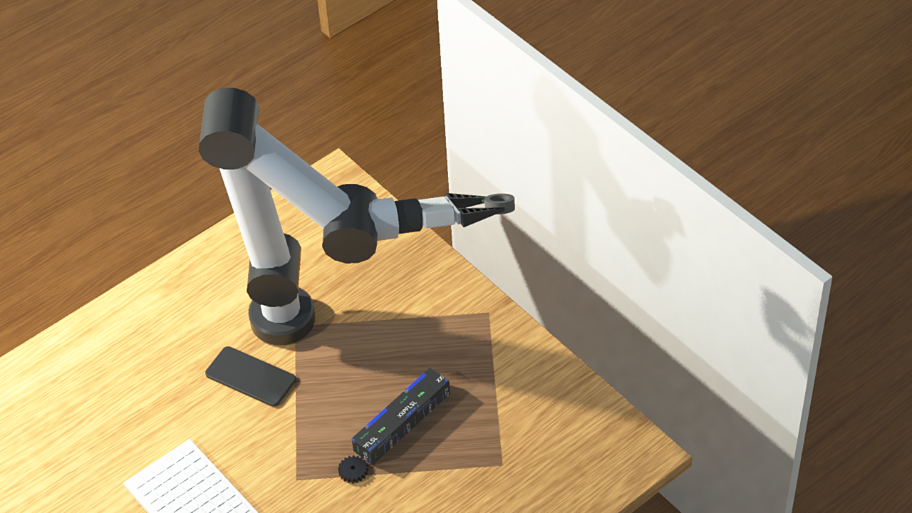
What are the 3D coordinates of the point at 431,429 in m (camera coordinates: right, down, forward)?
(-0.040, 0.282, 3.123)

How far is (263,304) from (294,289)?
0.218 feet

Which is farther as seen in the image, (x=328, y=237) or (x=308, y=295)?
(x=308, y=295)

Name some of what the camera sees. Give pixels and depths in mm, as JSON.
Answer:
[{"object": "gear", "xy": [353, 469], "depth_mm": 3077}, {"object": "phone", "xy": [251, 376], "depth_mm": 3197}]

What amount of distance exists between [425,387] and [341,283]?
0.987ft

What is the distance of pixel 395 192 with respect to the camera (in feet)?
14.515

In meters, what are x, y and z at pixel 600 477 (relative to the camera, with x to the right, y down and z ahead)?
(0.231, 0.352, 3.050)

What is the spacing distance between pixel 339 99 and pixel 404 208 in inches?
65.91

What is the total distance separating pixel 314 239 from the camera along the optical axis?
3401 millimetres

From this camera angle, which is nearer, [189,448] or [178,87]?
[189,448]

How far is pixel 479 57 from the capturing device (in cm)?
348.8

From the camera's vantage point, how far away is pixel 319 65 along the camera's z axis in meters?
4.708

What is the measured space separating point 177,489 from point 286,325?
13.88 inches

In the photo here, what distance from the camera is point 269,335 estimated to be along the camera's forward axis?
10.589 ft

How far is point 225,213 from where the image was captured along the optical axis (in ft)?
14.440

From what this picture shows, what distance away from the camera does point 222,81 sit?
15.368 ft

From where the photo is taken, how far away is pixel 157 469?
10.077 ft
